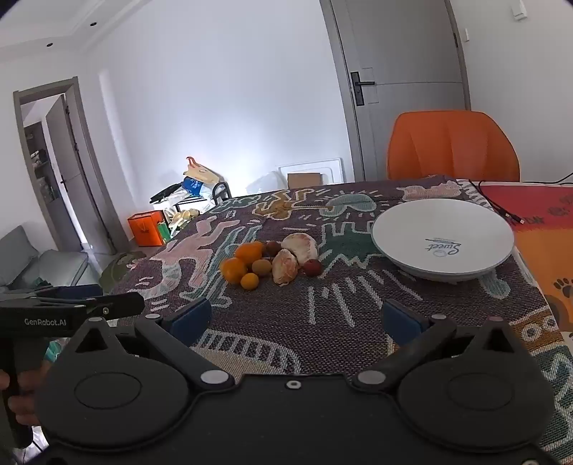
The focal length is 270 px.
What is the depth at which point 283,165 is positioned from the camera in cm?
193.6

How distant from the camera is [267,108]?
174.9 centimetres

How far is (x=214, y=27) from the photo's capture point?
1489 mm

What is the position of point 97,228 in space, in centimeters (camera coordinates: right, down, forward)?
(-228.5, -8.6, 249.4)

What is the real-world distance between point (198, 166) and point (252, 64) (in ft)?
3.032

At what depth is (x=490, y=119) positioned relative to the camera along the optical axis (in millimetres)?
668

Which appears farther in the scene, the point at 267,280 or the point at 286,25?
the point at 286,25

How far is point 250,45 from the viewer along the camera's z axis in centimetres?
152.5

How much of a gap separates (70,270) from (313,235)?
1634mm

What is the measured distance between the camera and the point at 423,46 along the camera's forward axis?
4.117 ft

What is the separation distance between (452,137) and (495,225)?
1.972 ft

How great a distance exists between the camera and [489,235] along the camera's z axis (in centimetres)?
30.6

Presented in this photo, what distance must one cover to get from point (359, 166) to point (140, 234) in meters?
2.233

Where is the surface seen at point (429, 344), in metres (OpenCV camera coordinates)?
(0.041, 0.033, 0.068)

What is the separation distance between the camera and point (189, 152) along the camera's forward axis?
2.073 metres

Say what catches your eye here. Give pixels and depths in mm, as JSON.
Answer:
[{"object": "white bowl", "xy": [442, 236], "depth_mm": 360}, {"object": "small red fruit", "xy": [312, 268], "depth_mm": 355}, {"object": "orange chair", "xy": [453, 145], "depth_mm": 755}]

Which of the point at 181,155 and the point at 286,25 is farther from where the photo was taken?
the point at 181,155

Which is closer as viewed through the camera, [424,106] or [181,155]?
[424,106]
